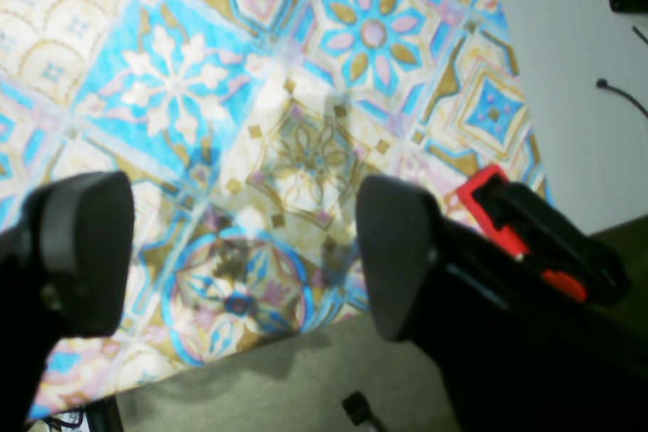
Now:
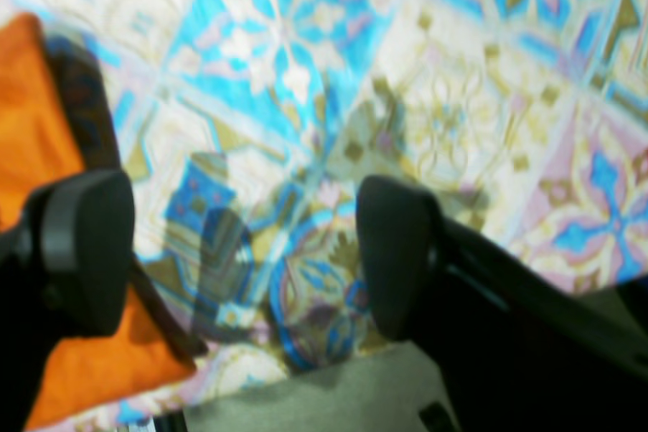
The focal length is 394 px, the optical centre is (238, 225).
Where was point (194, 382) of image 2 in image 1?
[95, 378]
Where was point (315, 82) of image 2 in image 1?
[202, 128]
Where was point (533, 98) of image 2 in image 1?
[371, 148]
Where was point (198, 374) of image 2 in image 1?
[99, 371]
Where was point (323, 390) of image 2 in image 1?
[255, 385]
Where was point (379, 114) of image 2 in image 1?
[253, 156]
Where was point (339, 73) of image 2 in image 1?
[221, 122]
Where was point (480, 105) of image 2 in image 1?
[332, 151]
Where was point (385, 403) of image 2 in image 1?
[312, 395]
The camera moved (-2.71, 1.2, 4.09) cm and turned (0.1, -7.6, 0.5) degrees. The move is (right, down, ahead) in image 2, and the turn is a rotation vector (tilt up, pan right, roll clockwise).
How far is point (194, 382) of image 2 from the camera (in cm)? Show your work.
Same point in image 1: (95, 378)
Lens distortion: small
With the camera's turn undone = (95, 378) rotated by (-0.1, 7.6, -0.5) degrees = (153, 374)
Shift in x = 153 - 194 = -41 px
Pixels from centre = 153 - 238 = -85 px
Depth = (focal length * move right - pixels from centre * move ahead) / shift = (394 * (-2.71) - (-85) * 4.09) / (-41) = (-1067.74 - (-347.65)) / (-41) = -720.09 / (-41) = 17.6 cm
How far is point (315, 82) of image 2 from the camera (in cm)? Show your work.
Same point in image 1: (202, 128)
Lens distortion: small
With the camera's turn undone = (202, 128) rotated by (-0.1, 7.6, -0.5) degrees = (254, 129)
Shift in x = 254 - 315 = -61 px
Pixels from centre = 254 - 238 = 16 px
Depth = (focal length * move right - pixels from centre * move ahead) / shift = (394 * (-2.71) - 16 * 4.09) / (-61) = (-1067.74 - 65.44) / (-61) = -1133.18 / (-61) = 18.6 cm
